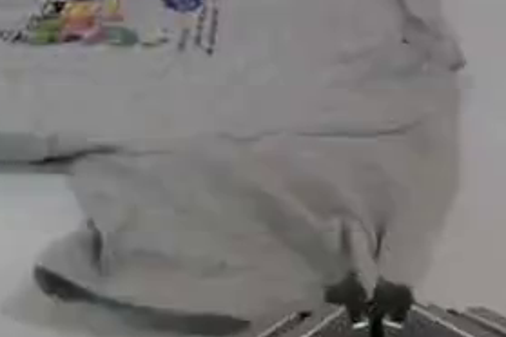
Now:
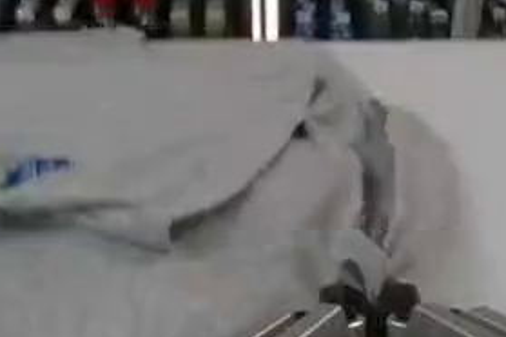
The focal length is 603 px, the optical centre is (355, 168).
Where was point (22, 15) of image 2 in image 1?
out of view
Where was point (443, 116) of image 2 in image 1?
out of view
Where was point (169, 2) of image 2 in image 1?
out of view
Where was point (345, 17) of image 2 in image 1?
out of view
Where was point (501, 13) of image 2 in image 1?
out of view
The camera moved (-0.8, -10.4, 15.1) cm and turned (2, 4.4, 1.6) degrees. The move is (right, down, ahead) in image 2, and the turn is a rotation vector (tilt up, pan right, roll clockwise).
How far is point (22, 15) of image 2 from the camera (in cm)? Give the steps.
Same point in image 1: out of view, so can't triangulate
Depth by eye ~ 115.0 cm
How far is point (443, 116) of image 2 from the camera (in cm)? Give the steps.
Same point in image 1: out of view, so can't triangulate
Depth by eye ~ 40.9 cm
